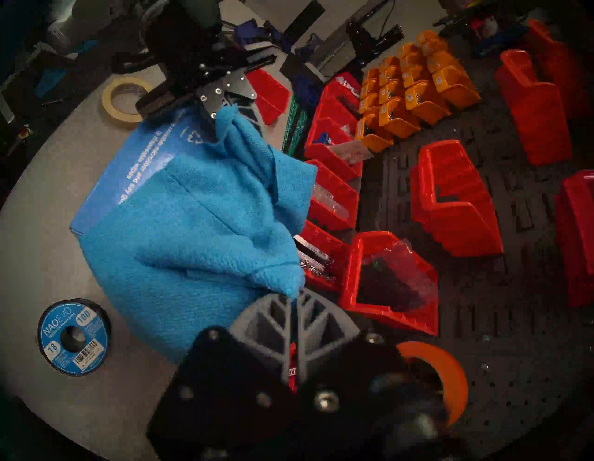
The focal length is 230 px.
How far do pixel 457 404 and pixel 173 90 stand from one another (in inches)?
16.86

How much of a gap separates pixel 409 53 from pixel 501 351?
0.784m

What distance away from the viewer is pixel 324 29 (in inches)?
73.86

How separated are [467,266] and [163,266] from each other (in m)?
0.390

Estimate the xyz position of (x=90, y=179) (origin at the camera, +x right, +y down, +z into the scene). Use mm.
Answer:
(-353, -85, 340)

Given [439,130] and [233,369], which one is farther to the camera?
[439,130]

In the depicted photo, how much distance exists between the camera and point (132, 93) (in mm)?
409

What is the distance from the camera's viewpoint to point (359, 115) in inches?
25.29

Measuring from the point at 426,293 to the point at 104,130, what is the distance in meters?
0.616

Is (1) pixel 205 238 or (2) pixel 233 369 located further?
(1) pixel 205 238

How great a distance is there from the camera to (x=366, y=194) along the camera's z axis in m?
0.571

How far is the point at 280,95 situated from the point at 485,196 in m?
0.559

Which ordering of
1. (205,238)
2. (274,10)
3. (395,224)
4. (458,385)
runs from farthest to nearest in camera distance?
(274,10) > (395,224) > (458,385) > (205,238)

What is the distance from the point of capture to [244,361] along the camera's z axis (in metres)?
0.062

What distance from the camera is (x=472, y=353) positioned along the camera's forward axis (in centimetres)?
25.2

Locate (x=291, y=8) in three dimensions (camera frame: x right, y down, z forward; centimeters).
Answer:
(-1.6, -202.4, 175.8)

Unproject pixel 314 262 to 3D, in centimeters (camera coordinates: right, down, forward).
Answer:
(4.2, 6.9, 44.8)

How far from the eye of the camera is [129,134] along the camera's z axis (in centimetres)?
39.6

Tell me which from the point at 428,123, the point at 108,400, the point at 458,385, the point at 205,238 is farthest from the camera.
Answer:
the point at 428,123

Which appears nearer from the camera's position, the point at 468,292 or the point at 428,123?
the point at 468,292

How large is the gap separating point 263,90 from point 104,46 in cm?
137.9

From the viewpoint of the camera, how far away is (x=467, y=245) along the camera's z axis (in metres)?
0.286

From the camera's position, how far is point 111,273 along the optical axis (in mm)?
116
